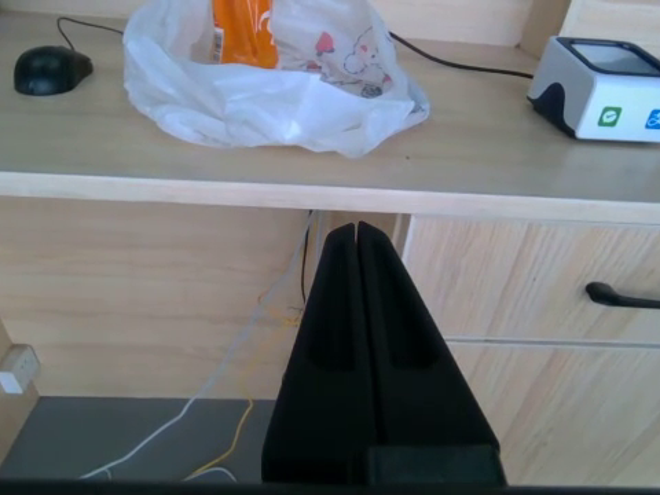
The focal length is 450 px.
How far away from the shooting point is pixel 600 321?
409mm

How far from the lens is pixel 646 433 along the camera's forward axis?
1.713 feet

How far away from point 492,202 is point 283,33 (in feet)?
1.171

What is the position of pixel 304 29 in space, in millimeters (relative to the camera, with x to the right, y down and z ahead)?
(-33, -258, 531)

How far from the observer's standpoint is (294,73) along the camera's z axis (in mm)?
254

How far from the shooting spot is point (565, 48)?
437mm

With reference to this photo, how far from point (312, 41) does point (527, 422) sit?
50.3 cm

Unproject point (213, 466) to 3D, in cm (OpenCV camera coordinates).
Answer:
(-28.4, 52.9, 104.5)

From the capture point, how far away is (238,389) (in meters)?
1.164

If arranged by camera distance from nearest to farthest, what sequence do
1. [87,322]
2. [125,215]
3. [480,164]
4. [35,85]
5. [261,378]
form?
[480,164] < [35,85] < [125,215] < [87,322] < [261,378]

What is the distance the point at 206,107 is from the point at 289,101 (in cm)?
9.1

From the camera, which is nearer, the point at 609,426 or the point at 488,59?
the point at 609,426

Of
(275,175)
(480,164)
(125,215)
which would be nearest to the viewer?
(275,175)

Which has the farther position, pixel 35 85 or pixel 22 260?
pixel 22 260

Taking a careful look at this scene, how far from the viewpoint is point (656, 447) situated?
542 mm

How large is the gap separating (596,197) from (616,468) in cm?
43.8

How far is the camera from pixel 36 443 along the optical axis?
41.23 inches

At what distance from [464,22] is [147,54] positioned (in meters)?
0.542

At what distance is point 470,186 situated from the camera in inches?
12.58

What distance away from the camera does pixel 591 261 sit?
361 mm

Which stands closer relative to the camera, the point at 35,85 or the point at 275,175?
the point at 275,175

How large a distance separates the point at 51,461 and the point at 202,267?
0.620 metres

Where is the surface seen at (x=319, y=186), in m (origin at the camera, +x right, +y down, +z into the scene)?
(-0.009, -0.040, 0.299)
